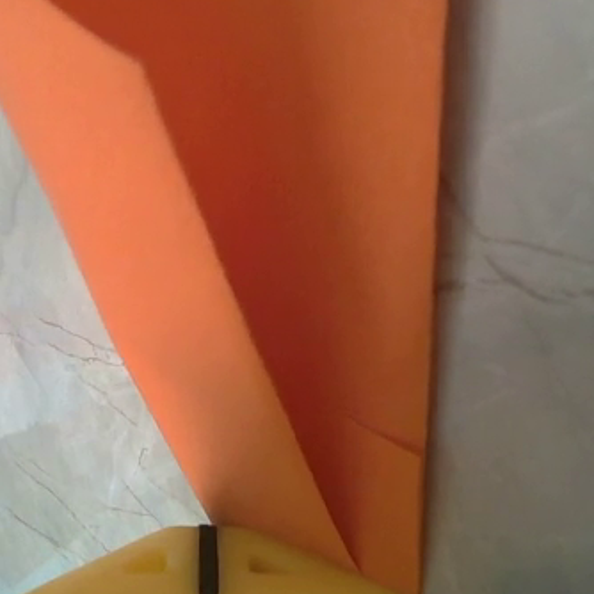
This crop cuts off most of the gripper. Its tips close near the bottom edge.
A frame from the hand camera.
Prompt: If I'm the end effector, what's the offset to the orange paper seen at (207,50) from my fingertips? A rough figure will do.
Response: Head 0 centimeters to the left, 6 centimeters up and 1 centimeter forward.

